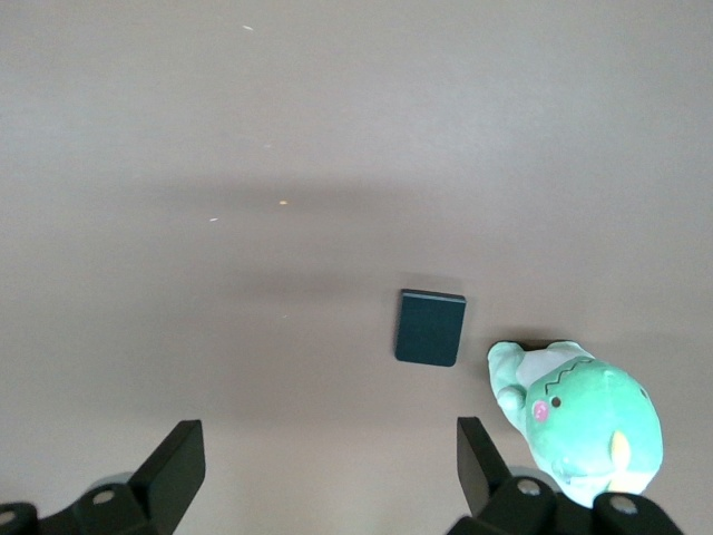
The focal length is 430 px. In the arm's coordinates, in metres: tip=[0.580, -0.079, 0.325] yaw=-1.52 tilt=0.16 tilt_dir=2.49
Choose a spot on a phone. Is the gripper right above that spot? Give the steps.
Phone: at (431, 326)
Spot straight below the gripper: (377, 253)
Gap right in the image ≈ 0.062 m
Gap up in the image ≈ -0.083 m
Image right, in the arm's axes = (cos(yaw), sin(yaw)) = (cos(-1.52), sin(-1.52)) = (0.051, -0.999)
Image up, in the arm's axes = (-sin(yaw), cos(yaw)) = (0.999, 0.051)
Move = gap right × image right + gap up × image up = 0.062 × (0.051, -0.999) + (-0.083) × (0.999, 0.051) = (-0.080, -0.066) m
Goal = tip + move = (0.580, -0.079) + (-0.080, -0.066) = (0.500, -0.145) m
Length of the move = √((-0.080)² + (-0.066)²) = 0.104 m
Lined up (within 0.02 m)? 0.104 ≥ 0.02, so no
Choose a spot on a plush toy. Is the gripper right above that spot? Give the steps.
Plush toy: at (579, 418)
Spot straight below the gripper: (377, 253)
Gap right in the image ≈ 0.167 m
Gap up in the image ≈ -0.099 m
Image right, in the arm's axes = (cos(yaw), sin(yaw)) = (cos(-1.52), sin(-1.52)) = (0.051, -0.999)
Image up, in the arm's axes = (-sin(yaw), cos(yaw)) = (0.999, 0.051)
Move = gap right × image right + gap up × image up = 0.167 × (0.051, -0.999) + (-0.099) × (0.999, 0.051) = (-0.090, -0.172) m
Goal = tip + move = (0.580, -0.079) + (-0.090, -0.172) = (0.490, -0.251) m
Length of the move = √((-0.090)² + (-0.172)²) = 0.194 m
Lined up (within 0.02 m)? 0.194 ≥ 0.02, so no
